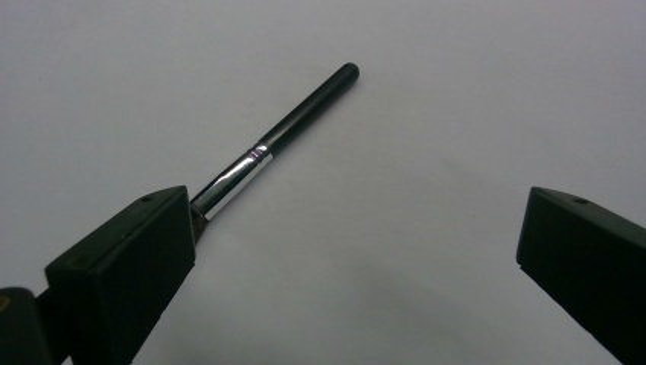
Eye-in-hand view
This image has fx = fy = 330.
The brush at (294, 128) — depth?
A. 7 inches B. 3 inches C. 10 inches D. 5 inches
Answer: A
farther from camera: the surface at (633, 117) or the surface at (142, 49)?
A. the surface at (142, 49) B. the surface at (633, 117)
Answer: A
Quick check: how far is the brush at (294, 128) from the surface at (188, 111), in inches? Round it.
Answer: 3 inches.
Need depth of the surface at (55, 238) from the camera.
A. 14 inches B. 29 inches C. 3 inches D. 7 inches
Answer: D
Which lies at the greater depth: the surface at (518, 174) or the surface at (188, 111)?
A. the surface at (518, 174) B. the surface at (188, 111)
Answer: B
